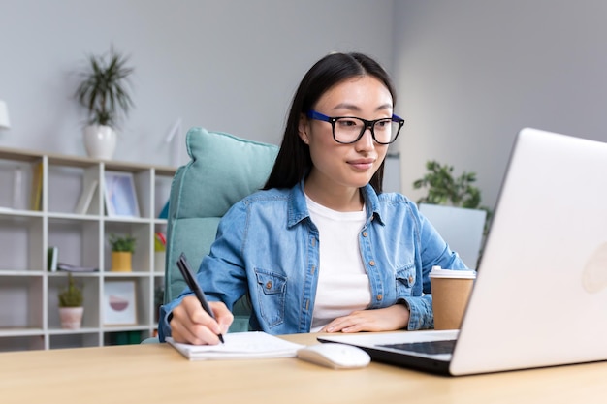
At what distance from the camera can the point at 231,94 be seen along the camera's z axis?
15.0ft

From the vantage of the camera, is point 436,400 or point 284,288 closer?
point 436,400

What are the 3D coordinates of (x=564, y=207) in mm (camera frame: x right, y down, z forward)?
(257, 6, 647)

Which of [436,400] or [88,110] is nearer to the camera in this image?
[436,400]

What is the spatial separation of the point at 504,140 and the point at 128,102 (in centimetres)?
244

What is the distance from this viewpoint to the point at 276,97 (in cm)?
478

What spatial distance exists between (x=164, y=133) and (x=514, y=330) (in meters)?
3.84

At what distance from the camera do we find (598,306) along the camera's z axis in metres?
0.72

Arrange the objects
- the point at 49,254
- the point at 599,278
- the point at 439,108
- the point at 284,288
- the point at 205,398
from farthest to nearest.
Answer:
the point at 439,108 → the point at 49,254 → the point at 284,288 → the point at 599,278 → the point at 205,398

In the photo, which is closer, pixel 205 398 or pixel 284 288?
pixel 205 398

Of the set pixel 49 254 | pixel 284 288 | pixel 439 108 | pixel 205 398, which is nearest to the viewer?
pixel 205 398

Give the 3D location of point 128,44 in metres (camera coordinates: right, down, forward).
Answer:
(-1.11, -1.00, 4.17)

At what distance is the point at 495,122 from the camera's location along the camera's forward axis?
439 centimetres

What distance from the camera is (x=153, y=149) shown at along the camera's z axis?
4254mm

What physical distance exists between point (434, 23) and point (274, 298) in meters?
4.04

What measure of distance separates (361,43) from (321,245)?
4.11 m

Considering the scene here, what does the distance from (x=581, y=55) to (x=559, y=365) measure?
3590 millimetres

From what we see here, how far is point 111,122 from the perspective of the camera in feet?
13.0

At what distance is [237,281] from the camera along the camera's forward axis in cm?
134

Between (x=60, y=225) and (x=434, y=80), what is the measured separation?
2810 mm

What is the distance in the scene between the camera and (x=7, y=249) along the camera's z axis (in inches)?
148

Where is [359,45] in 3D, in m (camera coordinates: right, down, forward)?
(0.45, -1.26, 5.29)

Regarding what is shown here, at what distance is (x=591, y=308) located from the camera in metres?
0.71
